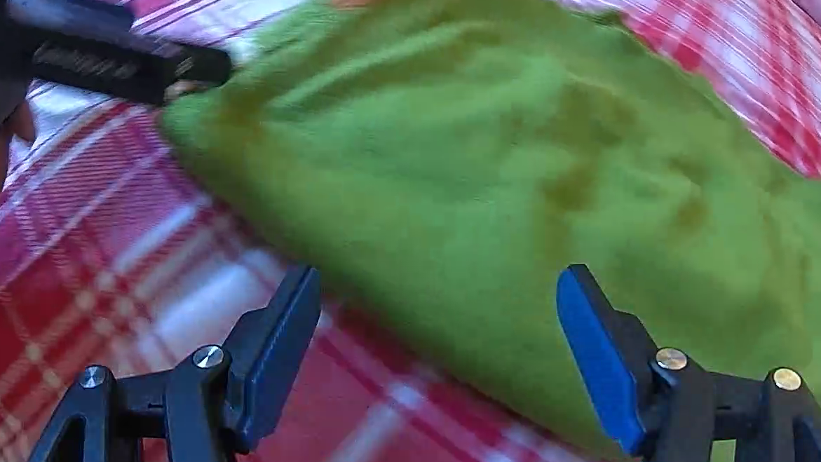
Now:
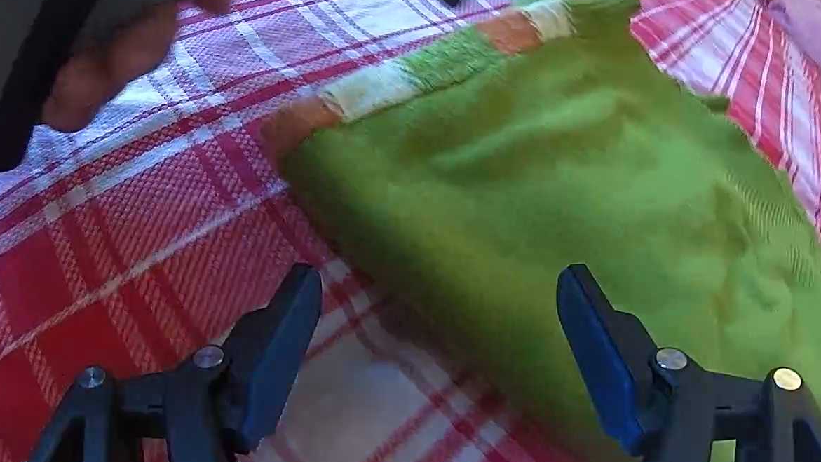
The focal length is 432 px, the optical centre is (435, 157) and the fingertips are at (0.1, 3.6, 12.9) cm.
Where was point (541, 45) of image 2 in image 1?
out of view
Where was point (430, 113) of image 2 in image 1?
[269, 69]
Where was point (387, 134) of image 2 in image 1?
[232, 92]
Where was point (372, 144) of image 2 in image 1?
[222, 102]
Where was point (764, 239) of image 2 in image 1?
[650, 134]
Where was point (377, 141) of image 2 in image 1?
[225, 99]
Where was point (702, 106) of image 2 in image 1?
[586, 21]
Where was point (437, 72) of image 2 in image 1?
[276, 36]
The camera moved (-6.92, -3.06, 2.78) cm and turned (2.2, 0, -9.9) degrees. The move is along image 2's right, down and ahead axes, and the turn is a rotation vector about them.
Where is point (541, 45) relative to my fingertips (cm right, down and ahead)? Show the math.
Match in image 1: out of view, so can't triangulate
Depth by eye ≈ 22.2 cm
Right of the camera ≈ 5.7 cm
Down from the camera ≈ -6.0 cm
From the fingertips = (right, down, depth) - fingertips = (5.7, -6.0, 22.2) - (0.1, 3.6, 12.9) = (5.6, -9.6, 9.3) cm
Between the fingers? no
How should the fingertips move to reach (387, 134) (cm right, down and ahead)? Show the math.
Match in image 1: (232, 92)
Lens distortion: too large to triangulate
Depth by eye ≈ 15.9 cm
Right of the camera = (x - centre x) · depth / focal length = (387 - 435) · 15.9 / 432 = -1.8 cm
Down from the camera = (y - centre y) · depth / focal length = (134 - 157) · 15.9 / 432 = -0.8 cm
From the fingertips = (right, down, depth) - fingertips = (-1.8, -0.8, 15.9) - (0.1, 3.6, 12.9) = (-1.9, -4.4, 3.0) cm
Between the fingers? no
